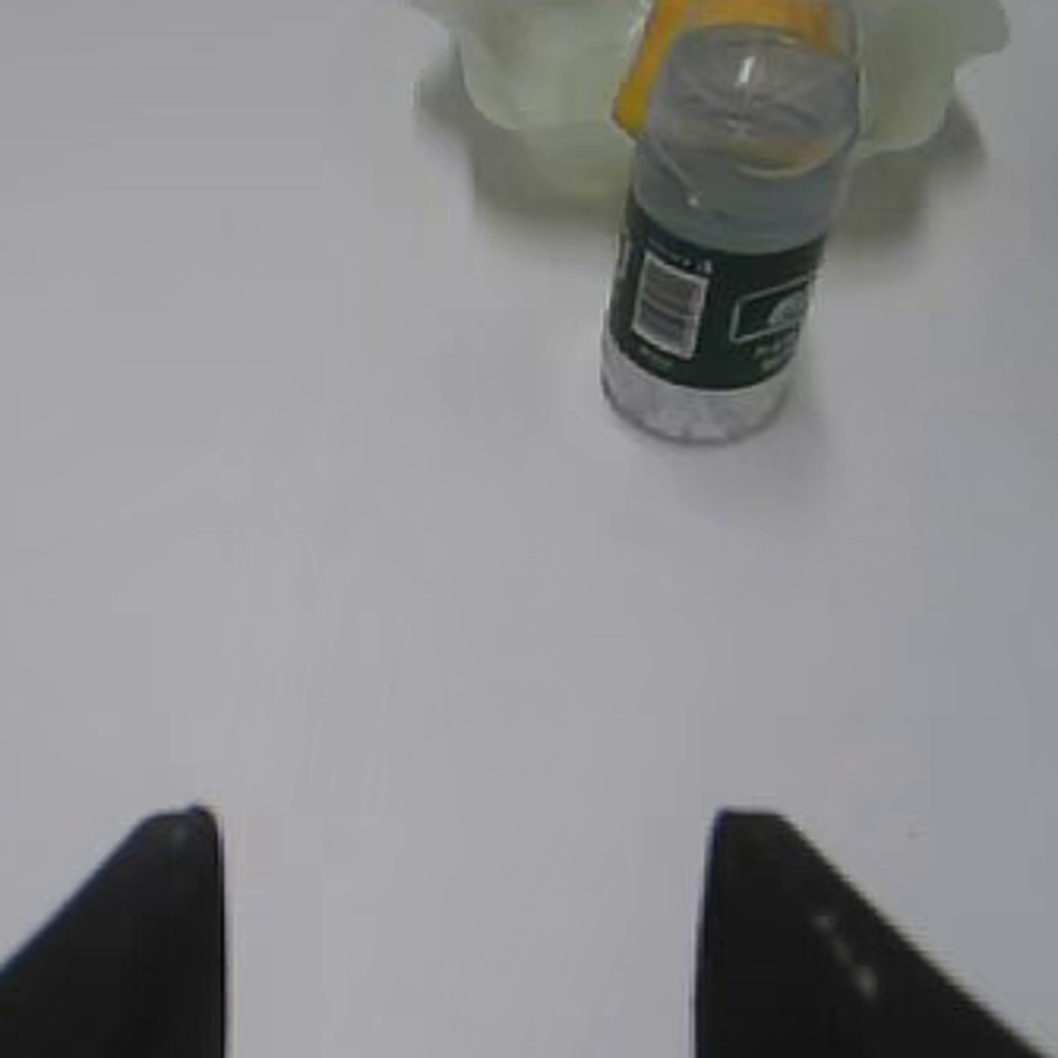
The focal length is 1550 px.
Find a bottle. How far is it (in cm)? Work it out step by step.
Position in the image: (750, 134)
Edge pixels: (647, 127), (847, 152)
Size in pixels = √((847 − 647)² + (152 − 127)²) = 202 px
Real size ≈ 5.3 cm
Distance = focal length × real size ÷ size in pixels = 1550 × 5.3 ÷ 202 = 40.7 cm
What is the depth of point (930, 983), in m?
0.092
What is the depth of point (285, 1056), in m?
0.348
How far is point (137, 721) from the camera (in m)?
0.406
